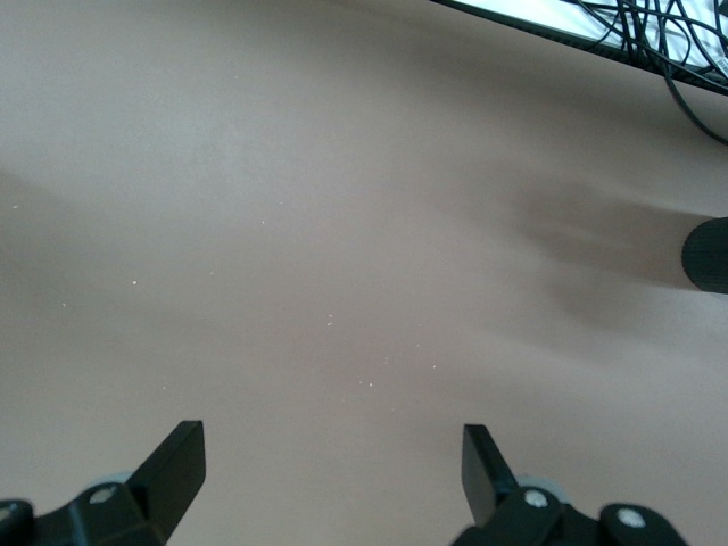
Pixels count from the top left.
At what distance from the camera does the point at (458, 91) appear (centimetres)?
I'd say 55.4 cm.
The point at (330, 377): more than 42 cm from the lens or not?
Yes
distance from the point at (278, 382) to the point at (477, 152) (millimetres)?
They're about 395 mm apart.
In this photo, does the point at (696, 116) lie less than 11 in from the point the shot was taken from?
No
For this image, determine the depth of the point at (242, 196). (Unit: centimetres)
It's roughly 57.1 cm from the lens.
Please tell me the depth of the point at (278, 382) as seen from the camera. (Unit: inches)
The point at (278, 382) sits about 23.0 in away.
